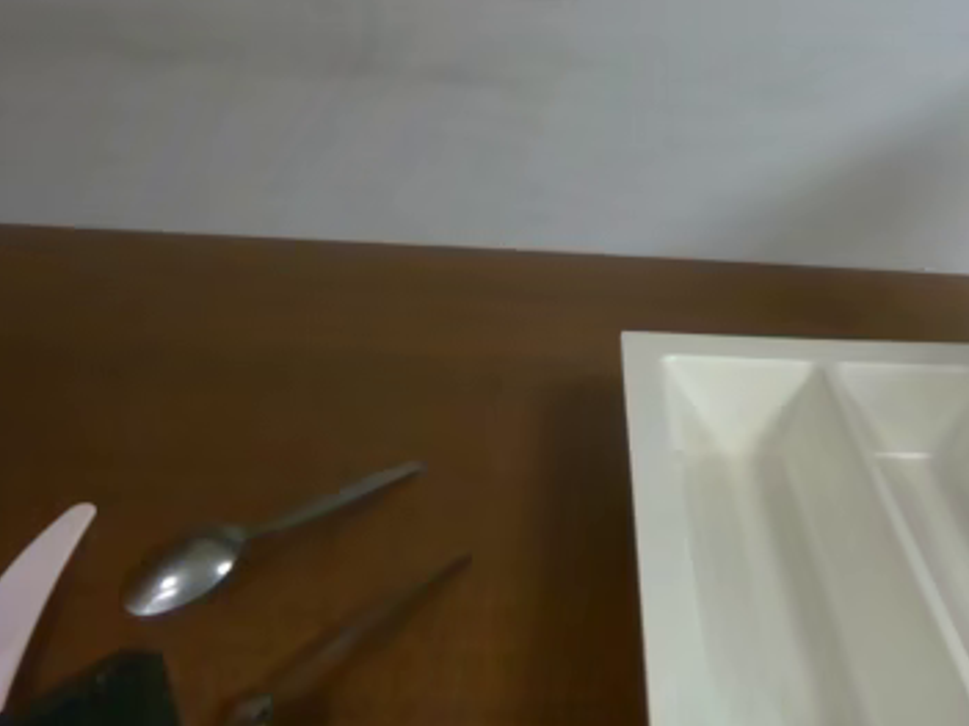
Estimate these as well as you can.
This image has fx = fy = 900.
Estimate how far the knife at pixel (6, 616) sits to the left or right of the gripper tips. Measure in cm. Reply in plain English. -> Maybe 21 centimeters to the left.
Estimate how far the metal spoon at pixel (178, 578) sits to the left or right of the gripper tips. Measure in cm. Reply in plain English. -> Maybe 16 centimeters to the left.
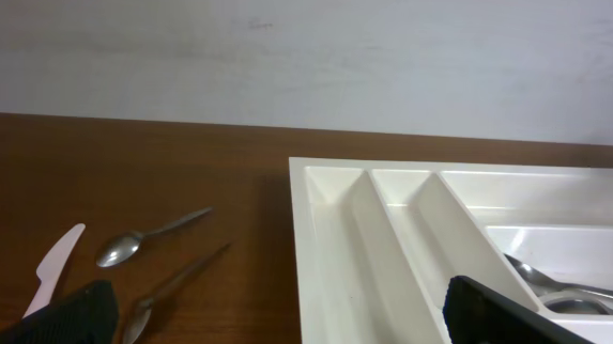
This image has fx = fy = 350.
Estimate how far the metal spoon at pixel (122, 247) sits to the left or right of the gripper tips. Measure in cm. Reply in plain English. -> Maybe 15 centimeters to the left.
Estimate how far the knife at pixel (48, 272) sits to the left or right of the gripper tips. Measure in cm. Reply in plain English. -> Maybe 21 centimeters to the left.
